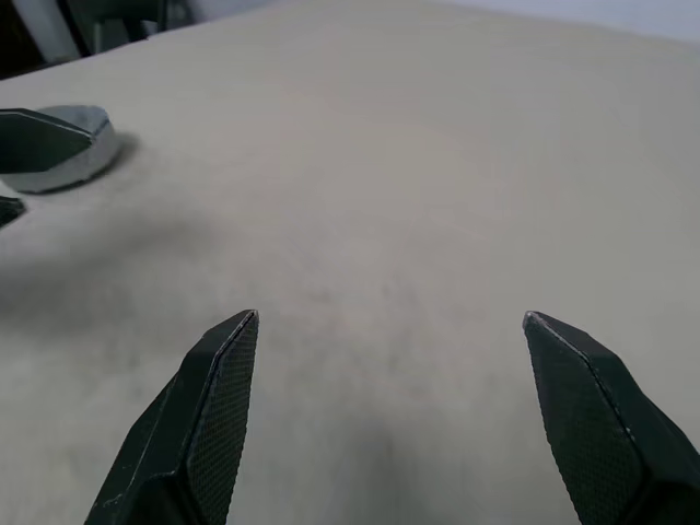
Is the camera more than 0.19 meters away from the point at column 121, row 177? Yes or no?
yes
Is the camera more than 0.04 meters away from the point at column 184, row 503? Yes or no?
yes
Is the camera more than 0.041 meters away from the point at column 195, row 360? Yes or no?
yes
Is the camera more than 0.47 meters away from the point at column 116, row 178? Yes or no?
no
